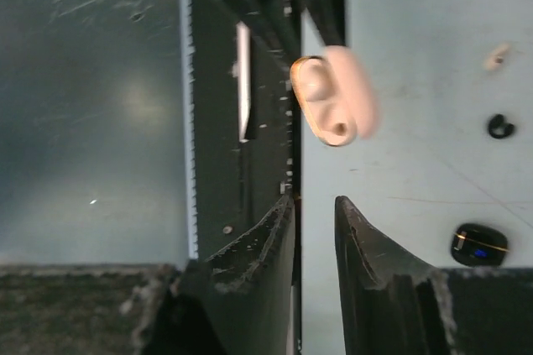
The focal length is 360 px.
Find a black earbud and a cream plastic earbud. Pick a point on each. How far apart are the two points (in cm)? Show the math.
Black earbud: pixel (501, 130), depth ≈ 36.0 cm
Cream plastic earbud: pixel (331, 80), depth ≈ 19.4 cm
Gap across the image ≈ 17.8 cm
Depth gap = 36.0 - 19.4 = 16.6 cm
Total distance = √(gap across the image² + depth gap²) = √(17.8² + 16.6²) = 24.3 cm
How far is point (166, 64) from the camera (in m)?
0.426
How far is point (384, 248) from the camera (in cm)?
9.0
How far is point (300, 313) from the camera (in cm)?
42.6
